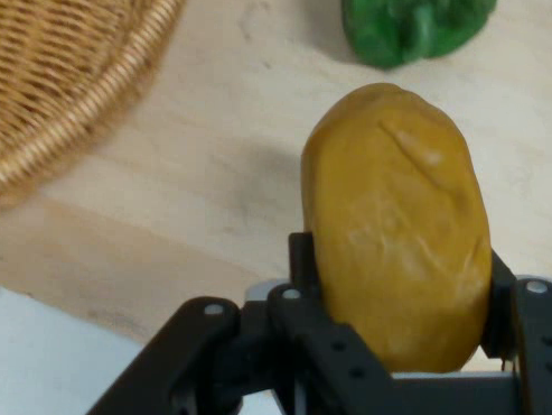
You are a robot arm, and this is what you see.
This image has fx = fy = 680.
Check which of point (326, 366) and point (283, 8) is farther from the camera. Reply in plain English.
My answer is point (283, 8).
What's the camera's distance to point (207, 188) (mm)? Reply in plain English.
299 mm from the camera.
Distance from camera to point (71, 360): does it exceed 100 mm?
yes
